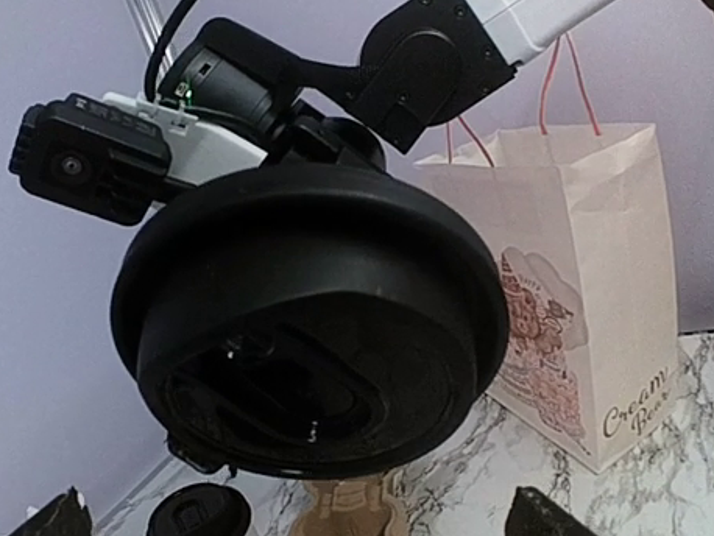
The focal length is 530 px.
Moving leftward in the image from the black lid near <194, 530>, is the gripper heading away from or toward the marble near <689, 504>?
away from
Which side edge of the image is the marble near <689, 504> close to, left or right?
right
To get the black lid near <194, 530> out of the picture by the shortest sideways route, do I slide it right or left?
left
